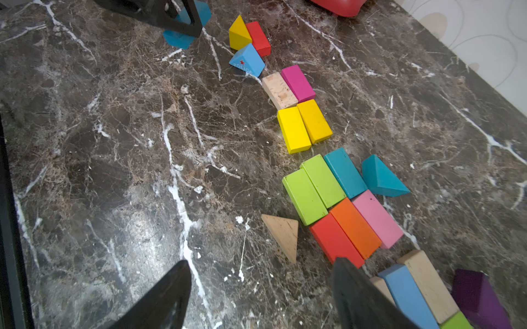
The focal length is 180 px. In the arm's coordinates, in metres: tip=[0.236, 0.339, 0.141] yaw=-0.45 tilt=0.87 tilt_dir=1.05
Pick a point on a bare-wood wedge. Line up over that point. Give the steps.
Bare-wood wedge: at (283, 235)
Spot straight below the gripper: (255, 256)
Error right in the image ≈ 0.028 m
Error up in the image ≈ 0.020 m
Image right, in the arm's axes = (cos(yaw), sin(yaw)) = (cos(-0.45), sin(-0.45)) = (0.900, -0.435)
Image up, in the arm's axes = (-sin(yaw), cos(yaw)) = (0.435, 0.900)
Move = error right × image right + error up × image up = 0.028 × (0.900, -0.435) + 0.020 × (0.435, 0.900) = (0.034, 0.006) m
New position = tip + move = (0.236, 0.339) + (0.034, 0.006) = (0.270, 0.345) m
Distance to move = √(0.034² + 0.006²) = 0.035 m
Lined up to begin with (within 0.02 m)? 0.035 ≥ 0.02, so no
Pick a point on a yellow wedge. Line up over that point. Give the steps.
Yellow wedge: at (238, 34)
Spot straight below the gripper: (255, 256)
Error right in the image ≈ -0.034 m
Error up in the image ≈ 0.297 m
Image right, in the arm's axes = (cos(yaw), sin(yaw)) = (cos(-0.45), sin(-0.45)) = (0.900, -0.435)
Image up, in the arm's axes = (-sin(yaw), cos(yaw)) = (0.435, 0.900)
Move = error right × image right + error up × image up = -0.034 × (0.900, -0.435) + 0.297 × (0.435, 0.900) = (0.099, 0.282) m
New position = tip + move = (0.236, 0.339) + (0.099, 0.282) = (0.335, 0.621) m
Distance to move = √(0.099² + 0.282²) = 0.299 m
Lined up to begin with (within 0.02 m)? 0.299 ≥ 0.02, so no
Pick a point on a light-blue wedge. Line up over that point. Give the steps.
Light-blue wedge: at (247, 61)
Spot straight below the gripper: (255, 256)
Error right in the image ≈ -0.019 m
Error up in the image ≈ 0.257 m
Image right, in the arm's axes = (cos(yaw), sin(yaw)) = (cos(-0.45), sin(-0.45)) = (0.900, -0.435)
Image up, in the arm's axes = (-sin(yaw), cos(yaw)) = (0.435, 0.900)
Move = error right × image right + error up × image up = -0.019 × (0.900, -0.435) + 0.257 × (0.435, 0.900) = (0.095, 0.240) m
New position = tip + move = (0.236, 0.339) + (0.095, 0.240) = (0.331, 0.579) m
Distance to move = √(0.095² + 0.240²) = 0.258 m
Lined up to begin with (within 0.02 m)? 0.258 ≥ 0.02, so no
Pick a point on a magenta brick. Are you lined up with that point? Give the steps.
Magenta brick: at (298, 82)
Spot straight below the gripper: (255, 256)
Error right in the image ≈ 0.061 m
Error up in the image ≈ 0.227 m
Image right, in the arm's axes = (cos(yaw), sin(yaw)) = (cos(-0.45), sin(-0.45)) = (0.900, -0.435)
Image up, in the arm's axes = (-sin(yaw), cos(yaw)) = (0.435, 0.900)
Move = error right × image right + error up × image up = 0.061 × (0.900, -0.435) + 0.227 × (0.435, 0.900) = (0.154, 0.178) m
New position = tip + move = (0.236, 0.339) + (0.154, 0.178) = (0.390, 0.517) m
Distance to move = √(0.154² + 0.178²) = 0.235 m
Lined up (within 0.02 m)? 0.235 ≥ 0.02, so no
